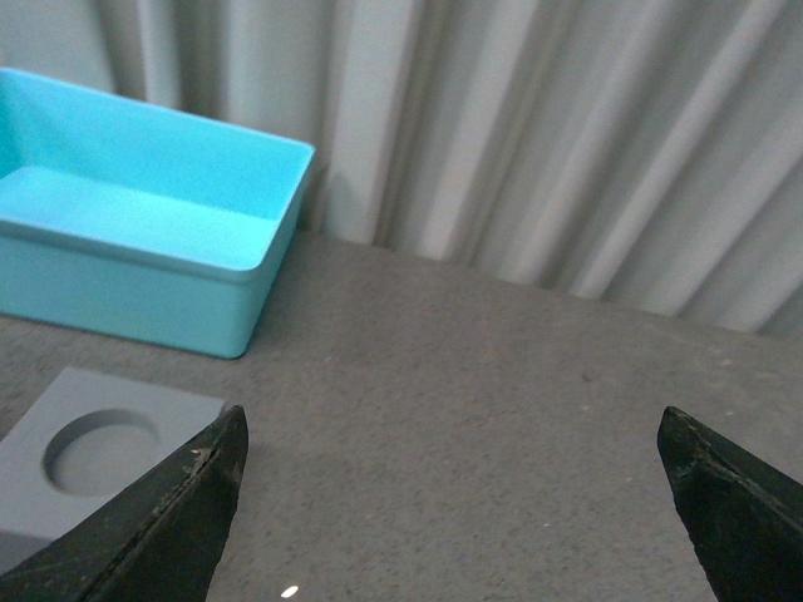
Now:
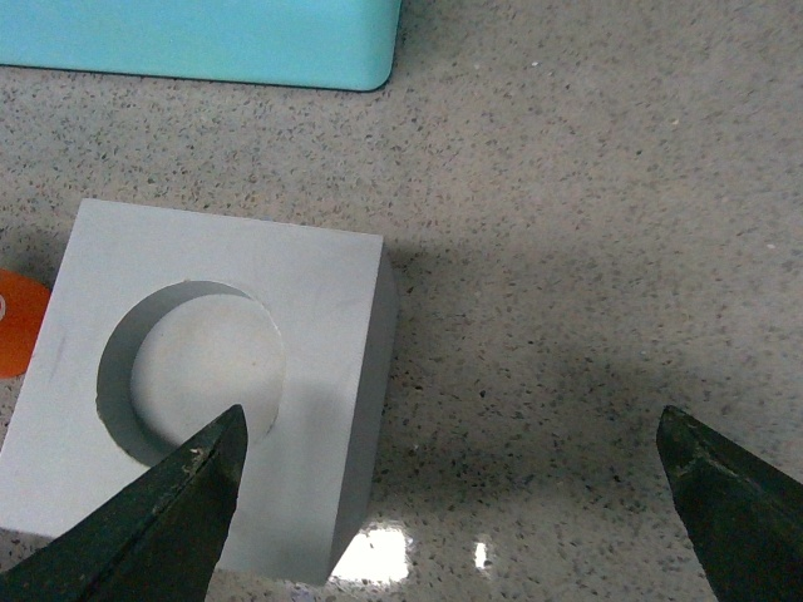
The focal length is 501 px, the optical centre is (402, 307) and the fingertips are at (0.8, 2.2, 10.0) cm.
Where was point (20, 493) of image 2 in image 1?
out of view
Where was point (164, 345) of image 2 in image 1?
[83, 447]
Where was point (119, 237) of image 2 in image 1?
[78, 387]
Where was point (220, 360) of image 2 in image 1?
[115, 458]
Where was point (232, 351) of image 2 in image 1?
[124, 454]
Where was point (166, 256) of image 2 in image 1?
[104, 397]
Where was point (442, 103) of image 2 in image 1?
[271, 371]
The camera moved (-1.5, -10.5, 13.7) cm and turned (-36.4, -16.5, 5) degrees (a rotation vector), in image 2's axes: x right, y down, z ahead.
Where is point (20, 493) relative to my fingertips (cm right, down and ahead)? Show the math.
In image 1: out of view, so can't triangulate
Estimated depth ≈ 12.3 cm
Right of the camera = (x - centre x) · depth / focal length = (20 - 402) · 12.3 / 501 = -9.4 cm
Down from the camera = (y - centre y) · depth / focal length = (493 - 307) · 12.3 / 501 = 4.6 cm
Offset = (right, down, depth) - fingertips = (-9.4, 4.6, 12.3) - (0.8, 2.2, 10.0) = (-10.2, 2.4, 2.3) cm
Would the fingertips close on that exact spot? no
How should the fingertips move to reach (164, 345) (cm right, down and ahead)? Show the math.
In image 1: (83, 447)
Lens distortion: small
Without the rotation = (83, 447) rotated by (36.4, 16.5, -5) degrees = (256, 137)
Parallax in y = 137 - 345 = -208 px
Pixels from centre = 137 - 307 = -170 px
Depth = (focal length · move down - pixels from centre · move ahead) / parallax = (501 · (-10.5) - (-170) · 13.7) / (-208) = (-5260.5 - (-2329)) / (-208) = -2931.5 / (-208) = 14.1 cm
Right of the camera = (x - centre x) · depth / focal length = (164 - 402) · 14.1 / 501 = -6.7 cm
Down from the camera = (y - centre y) · depth / focal length = (345 - 307) · 14.1 / 501 = 1.1 cm
Offset = (right, down, depth) - fingertips = (-6.7, 1.1, 14.1) - (0.8, 2.2, 10.0) = (-7.5, -1.1, 4.1) cm
Would the fingertips close on that exact spot? no
